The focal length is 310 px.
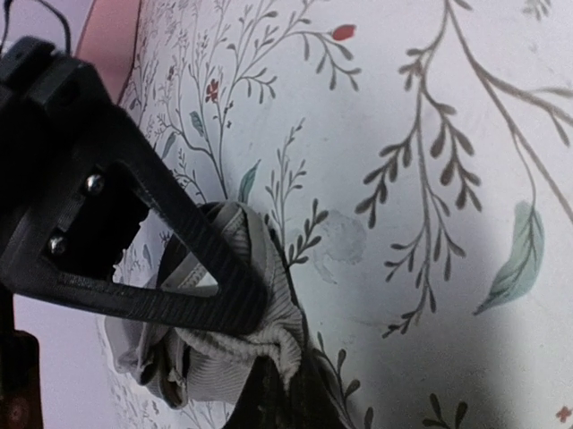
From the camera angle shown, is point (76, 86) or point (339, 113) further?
point (339, 113)

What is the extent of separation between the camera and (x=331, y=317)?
93 millimetres

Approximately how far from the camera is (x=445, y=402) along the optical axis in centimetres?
6.3

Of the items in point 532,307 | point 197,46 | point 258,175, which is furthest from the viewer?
point 197,46

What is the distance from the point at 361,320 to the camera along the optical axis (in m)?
0.085

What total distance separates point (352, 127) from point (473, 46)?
4.4 cm

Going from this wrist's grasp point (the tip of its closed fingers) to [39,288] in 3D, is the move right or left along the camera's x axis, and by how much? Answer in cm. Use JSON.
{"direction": "left", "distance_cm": 6.9}

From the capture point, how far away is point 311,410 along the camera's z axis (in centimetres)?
6.0

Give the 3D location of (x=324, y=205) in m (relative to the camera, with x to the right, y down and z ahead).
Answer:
(0.013, -0.002, 0.098)

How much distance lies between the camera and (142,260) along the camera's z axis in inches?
9.42

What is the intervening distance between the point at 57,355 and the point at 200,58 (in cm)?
55.6

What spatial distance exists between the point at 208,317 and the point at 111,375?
48.4 centimetres

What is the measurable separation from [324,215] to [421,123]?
0.138 feet

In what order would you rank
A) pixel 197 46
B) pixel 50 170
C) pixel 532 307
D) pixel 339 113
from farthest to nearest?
pixel 197 46 > pixel 339 113 > pixel 50 170 > pixel 532 307

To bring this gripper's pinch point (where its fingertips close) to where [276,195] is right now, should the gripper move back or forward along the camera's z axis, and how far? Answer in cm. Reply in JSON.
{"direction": "forward", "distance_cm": 2.3}

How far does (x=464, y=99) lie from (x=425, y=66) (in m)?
0.016

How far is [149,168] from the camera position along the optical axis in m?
0.084

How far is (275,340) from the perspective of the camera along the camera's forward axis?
0.094 metres

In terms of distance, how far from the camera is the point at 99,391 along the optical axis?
0.427m

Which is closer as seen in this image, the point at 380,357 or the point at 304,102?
the point at 380,357

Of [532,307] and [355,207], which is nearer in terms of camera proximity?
[532,307]

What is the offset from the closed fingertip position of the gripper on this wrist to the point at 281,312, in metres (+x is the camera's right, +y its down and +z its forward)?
(-0.001, -0.017, 0.007)

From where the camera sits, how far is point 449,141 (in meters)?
0.068

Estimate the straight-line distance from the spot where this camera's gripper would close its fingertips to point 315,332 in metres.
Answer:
0.015

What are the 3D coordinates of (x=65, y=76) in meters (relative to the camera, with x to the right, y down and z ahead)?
(-0.059, -0.036, 0.062)

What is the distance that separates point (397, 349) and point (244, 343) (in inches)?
2.06

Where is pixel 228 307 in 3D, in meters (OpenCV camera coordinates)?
(-0.016, 0.029, 0.087)
